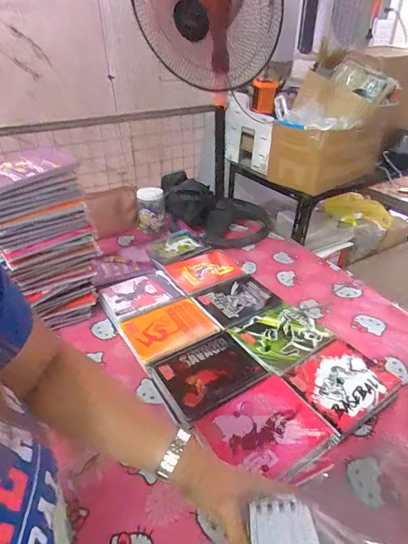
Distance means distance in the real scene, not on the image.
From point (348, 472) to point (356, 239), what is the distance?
1.04 meters

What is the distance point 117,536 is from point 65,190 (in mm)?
633

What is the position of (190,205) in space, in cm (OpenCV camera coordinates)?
(-5.3, -26.9, 143.2)

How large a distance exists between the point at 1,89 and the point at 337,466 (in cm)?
222.5

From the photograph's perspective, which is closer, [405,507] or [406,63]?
[405,507]

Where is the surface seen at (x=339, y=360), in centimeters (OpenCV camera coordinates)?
(29.2, 19.0, 76.4)

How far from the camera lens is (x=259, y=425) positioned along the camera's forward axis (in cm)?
64.1

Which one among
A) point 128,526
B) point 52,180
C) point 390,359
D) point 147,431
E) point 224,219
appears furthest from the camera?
point 224,219

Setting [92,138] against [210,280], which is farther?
[92,138]

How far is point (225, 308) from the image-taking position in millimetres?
913

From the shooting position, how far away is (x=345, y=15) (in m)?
2.21

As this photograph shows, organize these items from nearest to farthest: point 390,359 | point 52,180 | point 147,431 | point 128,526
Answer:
point 147,431 < point 128,526 < point 52,180 < point 390,359

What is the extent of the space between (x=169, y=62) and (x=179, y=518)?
43.91 inches

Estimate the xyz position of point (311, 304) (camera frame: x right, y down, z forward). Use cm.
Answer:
(30.0, 9.2, 99.0)

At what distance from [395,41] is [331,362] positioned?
1.79 meters

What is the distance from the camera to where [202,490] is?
0.39 meters

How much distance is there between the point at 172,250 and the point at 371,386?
697 mm

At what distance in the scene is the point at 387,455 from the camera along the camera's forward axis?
62.1cm

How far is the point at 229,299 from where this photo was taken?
94.3 centimetres

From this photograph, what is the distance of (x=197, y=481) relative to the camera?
396mm

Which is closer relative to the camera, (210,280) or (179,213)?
(210,280)

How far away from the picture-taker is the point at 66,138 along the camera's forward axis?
119.3 cm

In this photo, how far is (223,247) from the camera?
1.24 meters
